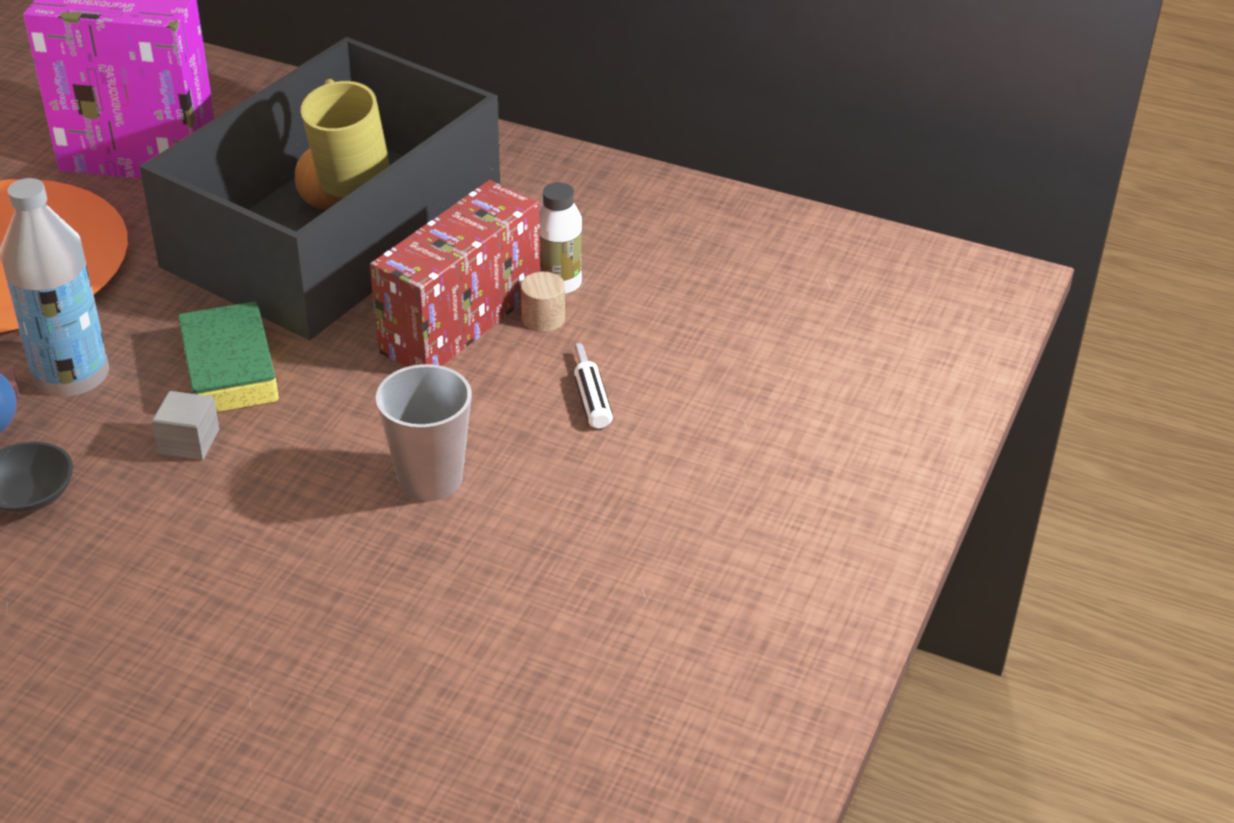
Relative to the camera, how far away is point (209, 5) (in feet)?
7.47

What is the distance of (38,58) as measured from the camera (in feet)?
6.02

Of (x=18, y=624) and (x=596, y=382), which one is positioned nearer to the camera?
(x=18, y=624)

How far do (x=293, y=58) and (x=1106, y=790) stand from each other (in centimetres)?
138.1

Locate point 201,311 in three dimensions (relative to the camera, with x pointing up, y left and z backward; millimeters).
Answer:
(94, 391, -1698)

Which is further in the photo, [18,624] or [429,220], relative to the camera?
[429,220]

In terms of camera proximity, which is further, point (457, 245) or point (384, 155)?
point (384, 155)

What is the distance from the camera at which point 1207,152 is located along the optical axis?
338.8 centimetres

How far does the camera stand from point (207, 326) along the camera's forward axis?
1.68 metres

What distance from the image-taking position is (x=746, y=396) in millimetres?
1666

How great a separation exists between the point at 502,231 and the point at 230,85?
0.54 metres

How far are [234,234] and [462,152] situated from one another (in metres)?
0.25

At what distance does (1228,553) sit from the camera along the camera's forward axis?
102.45 inches

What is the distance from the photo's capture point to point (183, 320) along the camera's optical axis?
1.69 meters

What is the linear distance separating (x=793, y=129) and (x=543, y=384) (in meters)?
0.53

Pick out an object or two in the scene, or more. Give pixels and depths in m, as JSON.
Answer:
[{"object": "bowl", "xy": [33, 475], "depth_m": 1.569}]

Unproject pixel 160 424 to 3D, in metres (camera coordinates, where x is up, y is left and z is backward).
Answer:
(-0.011, 0.397, -1.570)

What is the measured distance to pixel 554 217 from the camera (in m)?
1.73
